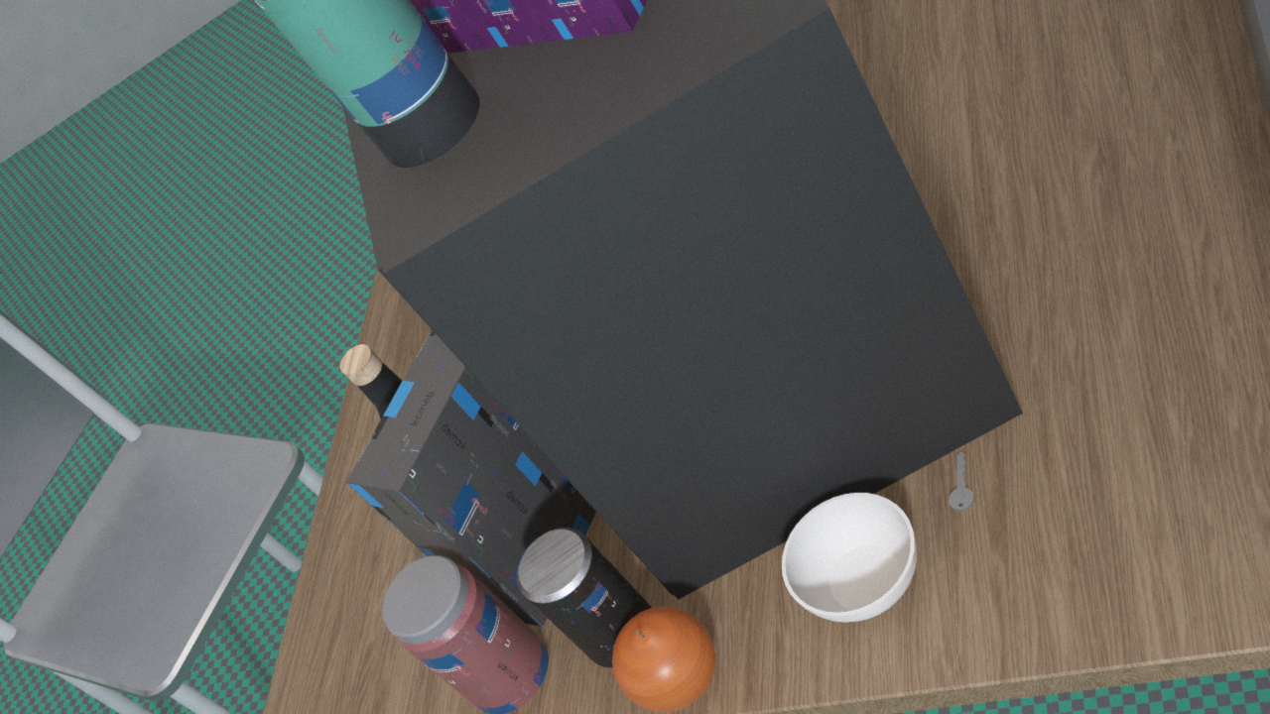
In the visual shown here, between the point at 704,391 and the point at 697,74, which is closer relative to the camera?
the point at 697,74

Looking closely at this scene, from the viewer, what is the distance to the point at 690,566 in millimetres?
1207

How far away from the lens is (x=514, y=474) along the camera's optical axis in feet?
4.047

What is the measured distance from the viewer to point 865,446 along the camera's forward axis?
1.165 m

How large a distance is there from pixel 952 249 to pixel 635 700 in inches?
19.34

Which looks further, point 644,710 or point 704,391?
point 644,710

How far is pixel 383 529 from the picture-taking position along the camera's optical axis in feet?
4.729

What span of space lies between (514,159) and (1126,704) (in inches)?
54.45

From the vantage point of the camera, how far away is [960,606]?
1.111 meters

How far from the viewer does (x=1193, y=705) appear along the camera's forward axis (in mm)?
1927

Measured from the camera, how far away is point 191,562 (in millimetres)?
2273

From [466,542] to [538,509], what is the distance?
0.090m

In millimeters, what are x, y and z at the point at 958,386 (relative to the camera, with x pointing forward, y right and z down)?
(1146, 249, 22)

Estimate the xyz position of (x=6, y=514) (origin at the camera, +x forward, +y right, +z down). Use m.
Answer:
(2.354, -0.991, 0.248)

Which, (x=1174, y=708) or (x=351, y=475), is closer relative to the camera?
(x=351, y=475)

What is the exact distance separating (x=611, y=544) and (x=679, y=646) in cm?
19.1

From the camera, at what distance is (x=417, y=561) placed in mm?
1189

